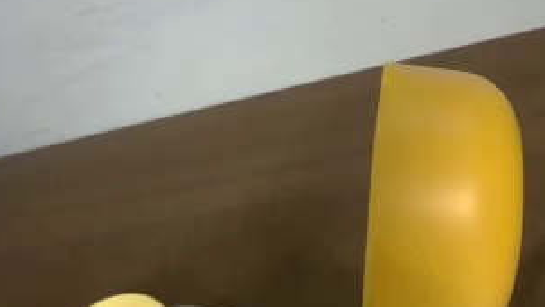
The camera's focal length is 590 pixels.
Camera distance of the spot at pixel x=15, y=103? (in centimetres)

71.4 centimeters

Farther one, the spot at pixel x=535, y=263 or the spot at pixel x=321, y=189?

The spot at pixel x=321, y=189

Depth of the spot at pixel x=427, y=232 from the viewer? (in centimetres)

9.9 centimeters

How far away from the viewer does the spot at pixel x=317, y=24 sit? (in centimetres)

55.8 centimeters

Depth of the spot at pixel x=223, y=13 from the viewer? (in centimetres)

56.7 centimeters

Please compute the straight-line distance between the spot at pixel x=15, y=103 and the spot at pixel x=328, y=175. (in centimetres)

39.4 centimeters

